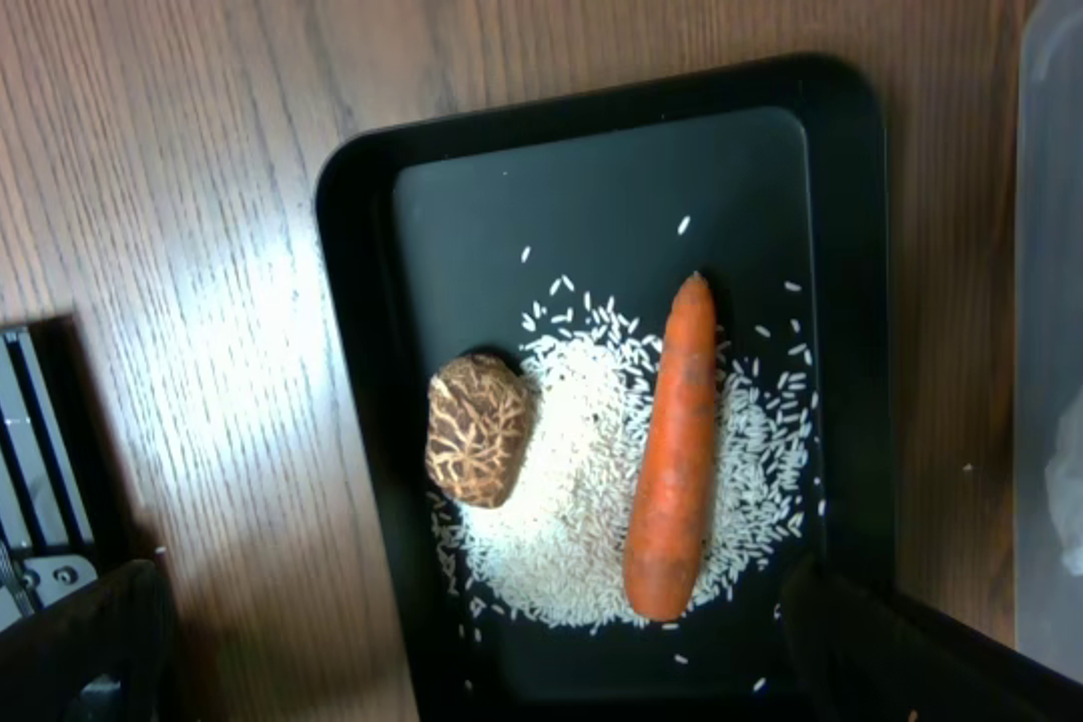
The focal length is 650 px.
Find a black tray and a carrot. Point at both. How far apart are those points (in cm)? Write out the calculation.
Black tray: pixel (743, 147), depth ≈ 23.7 cm
Carrot: pixel (676, 480), depth ≈ 24.7 cm
Gap in the image plane ≈ 12.5 cm
Depth gap = 24.7 - 23.7 = 1.0 cm
Distance = √(gap in the image plane² + depth gap²) = √(12.5² + 1.0²) = 12.5 cm
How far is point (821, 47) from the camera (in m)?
0.228
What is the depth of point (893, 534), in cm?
22.7
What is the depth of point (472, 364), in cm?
25.7
